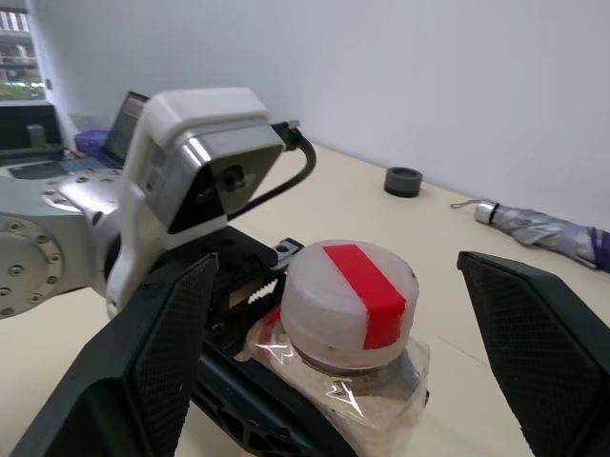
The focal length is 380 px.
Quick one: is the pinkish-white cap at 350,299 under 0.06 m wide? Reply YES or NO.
YES
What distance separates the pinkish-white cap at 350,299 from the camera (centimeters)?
The camera sees the pinkish-white cap at 350,299 at a depth of 9.6 cm.
